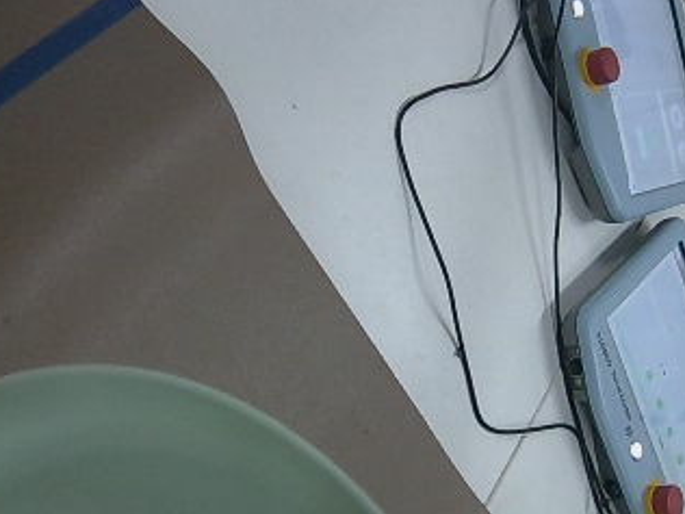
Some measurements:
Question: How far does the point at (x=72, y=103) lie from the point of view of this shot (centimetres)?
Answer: Approximately 39.3 cm

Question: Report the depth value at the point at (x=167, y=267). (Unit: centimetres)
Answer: Approximately 41.0 cm

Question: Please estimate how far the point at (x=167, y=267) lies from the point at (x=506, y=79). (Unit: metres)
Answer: Approximately 0.439 m

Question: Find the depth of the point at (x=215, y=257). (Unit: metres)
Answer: Approximately 0.427 m

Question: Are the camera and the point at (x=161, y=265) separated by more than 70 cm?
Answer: Nope

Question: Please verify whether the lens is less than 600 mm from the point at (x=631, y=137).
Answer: Nope

